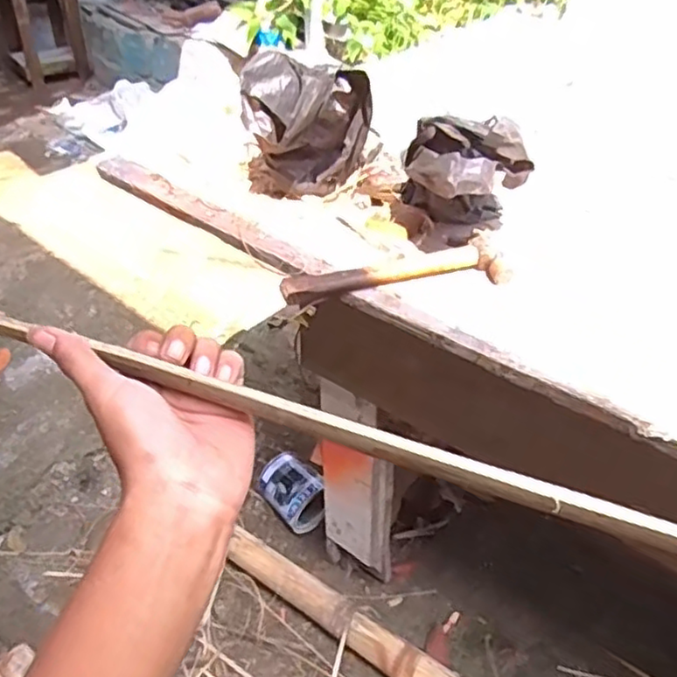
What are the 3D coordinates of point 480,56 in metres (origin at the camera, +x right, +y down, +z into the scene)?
(0.289, -0.575, 1.344)

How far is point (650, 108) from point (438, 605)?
38.01 inches

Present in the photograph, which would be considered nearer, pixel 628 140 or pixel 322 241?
pixel 322 241

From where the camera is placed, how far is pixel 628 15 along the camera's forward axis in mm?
1436

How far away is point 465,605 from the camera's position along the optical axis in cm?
119.3

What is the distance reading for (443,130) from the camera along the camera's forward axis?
0.681 metres

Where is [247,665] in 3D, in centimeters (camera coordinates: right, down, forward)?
(-15.3, 55.2, 110.8)

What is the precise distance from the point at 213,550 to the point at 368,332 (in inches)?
22.16

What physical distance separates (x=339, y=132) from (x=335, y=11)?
2.115 meters

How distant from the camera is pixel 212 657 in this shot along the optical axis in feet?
3.618

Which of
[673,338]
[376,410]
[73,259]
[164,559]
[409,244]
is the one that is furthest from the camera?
[73,259]

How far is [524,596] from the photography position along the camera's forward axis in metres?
1.211

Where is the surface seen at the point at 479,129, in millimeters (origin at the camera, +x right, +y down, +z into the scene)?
(142, -210, 663)

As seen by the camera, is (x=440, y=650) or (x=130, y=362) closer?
(x=130, y=362)

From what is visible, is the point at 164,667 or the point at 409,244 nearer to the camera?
the point at 164,667

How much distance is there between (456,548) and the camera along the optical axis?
4.105ft

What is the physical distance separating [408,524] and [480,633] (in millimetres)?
231

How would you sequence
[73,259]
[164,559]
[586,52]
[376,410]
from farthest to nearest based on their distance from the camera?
[73,259] → [586,52] → [376,410] → [164,559]

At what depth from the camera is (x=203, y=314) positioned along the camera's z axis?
1.854 m

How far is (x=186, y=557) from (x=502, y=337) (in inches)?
16.45

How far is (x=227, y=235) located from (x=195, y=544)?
531 mm

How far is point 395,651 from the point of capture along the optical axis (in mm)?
1070

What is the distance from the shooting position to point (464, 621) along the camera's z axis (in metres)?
1.168
